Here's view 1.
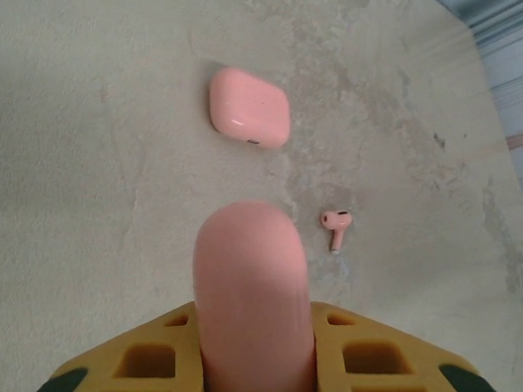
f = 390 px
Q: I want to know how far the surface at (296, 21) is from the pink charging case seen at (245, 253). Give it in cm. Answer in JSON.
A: {"result_cm": 31.1}
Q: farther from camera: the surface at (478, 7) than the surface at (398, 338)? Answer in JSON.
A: {"result": true}
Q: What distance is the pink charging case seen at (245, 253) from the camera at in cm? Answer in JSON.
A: {"result_cm": 6.6}
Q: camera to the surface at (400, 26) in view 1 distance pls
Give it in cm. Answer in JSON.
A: {"result_cm": 49.6}
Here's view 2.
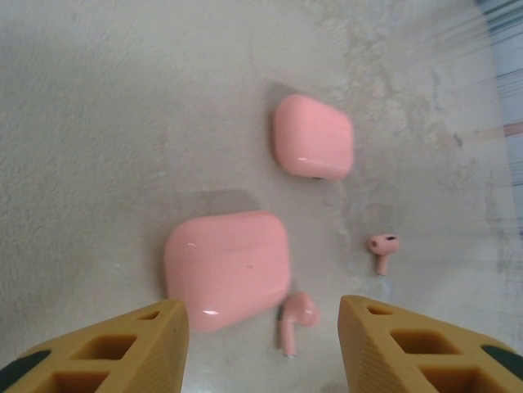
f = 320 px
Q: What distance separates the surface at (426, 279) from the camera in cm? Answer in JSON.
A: {"result_cm": 30.0}
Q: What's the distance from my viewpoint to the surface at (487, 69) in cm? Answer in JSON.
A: {"result_cm": 59.8}
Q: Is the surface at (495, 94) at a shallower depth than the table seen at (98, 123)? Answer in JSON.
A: {"result": false}
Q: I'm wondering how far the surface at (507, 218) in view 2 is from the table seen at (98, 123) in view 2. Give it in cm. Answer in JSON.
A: {"result_cm": 69.1}
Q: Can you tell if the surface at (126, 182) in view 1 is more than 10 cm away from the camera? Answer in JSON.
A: {"result": true}
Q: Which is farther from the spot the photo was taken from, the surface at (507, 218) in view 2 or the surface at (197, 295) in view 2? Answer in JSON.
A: {"result": "surface at (507, 218) in view 2"}
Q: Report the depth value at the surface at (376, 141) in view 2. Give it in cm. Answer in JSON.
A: {"result_cm": 26.2}
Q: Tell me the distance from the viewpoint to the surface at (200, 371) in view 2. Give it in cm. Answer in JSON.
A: {"result_cm": 13.4}
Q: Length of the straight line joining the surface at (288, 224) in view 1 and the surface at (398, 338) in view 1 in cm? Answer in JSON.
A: {"result_cm": 3.0}
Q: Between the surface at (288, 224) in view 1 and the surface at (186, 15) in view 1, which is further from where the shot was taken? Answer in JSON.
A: {"result": "surface at (186, 15) in view 1"}
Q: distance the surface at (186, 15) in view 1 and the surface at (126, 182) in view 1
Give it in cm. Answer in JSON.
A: {"result_cm": 12.4}
